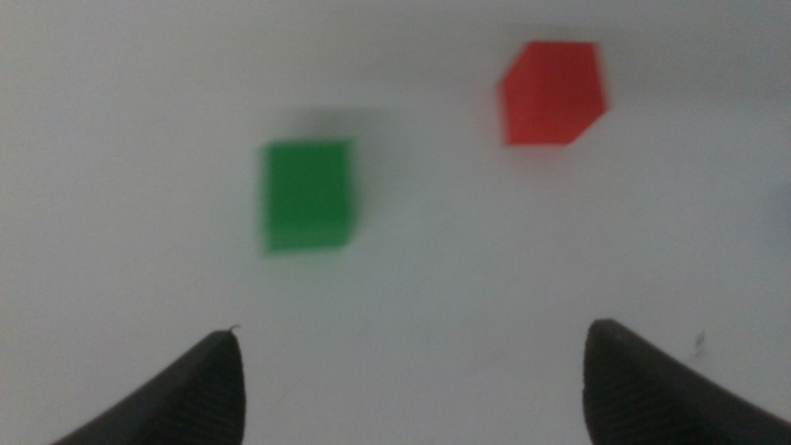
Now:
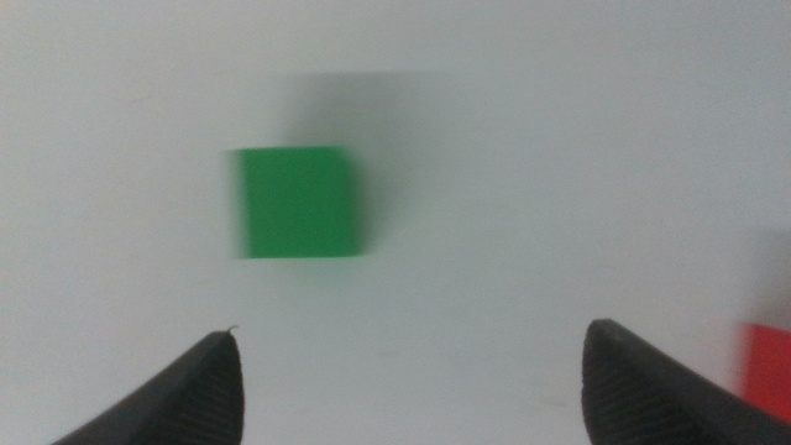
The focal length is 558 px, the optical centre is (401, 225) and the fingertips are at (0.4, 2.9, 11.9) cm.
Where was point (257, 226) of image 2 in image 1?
[278, 212]
